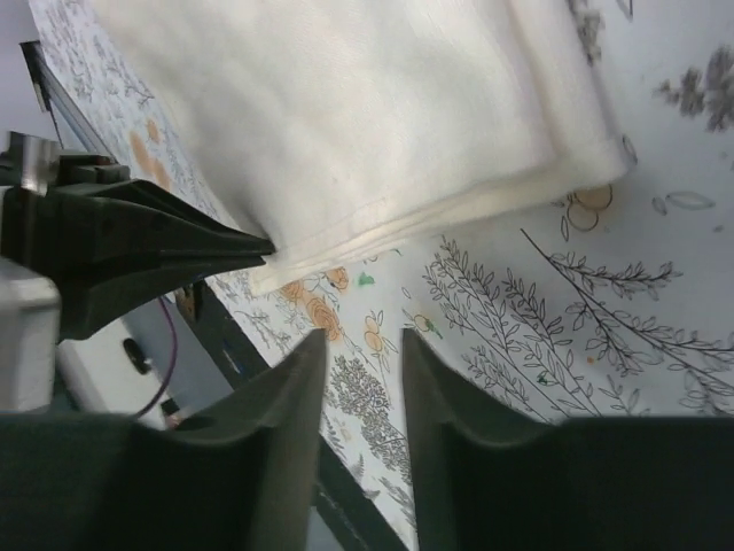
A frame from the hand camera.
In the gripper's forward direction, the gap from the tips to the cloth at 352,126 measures eight centimetres.
